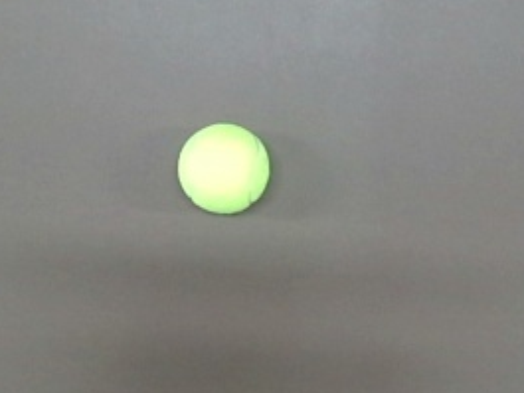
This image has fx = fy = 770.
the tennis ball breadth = 3 inches
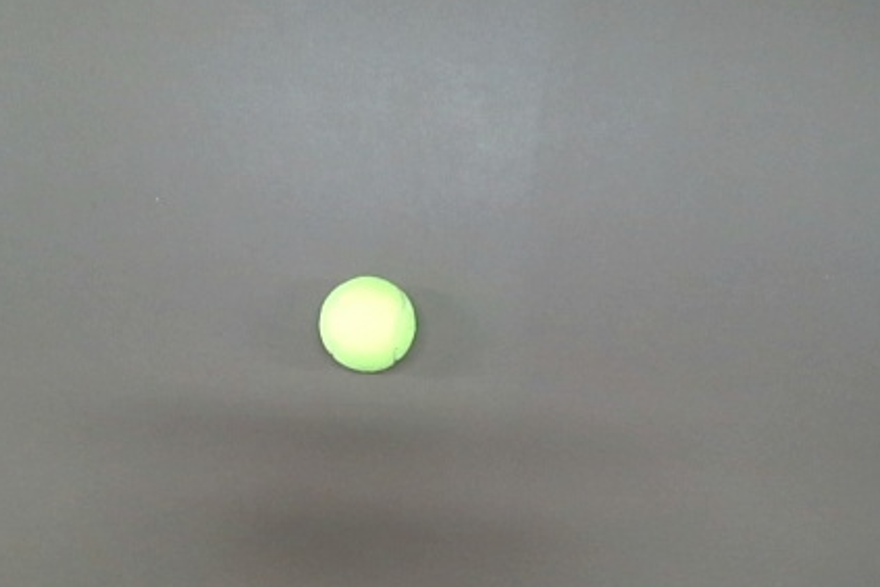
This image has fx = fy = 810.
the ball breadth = 3 inches
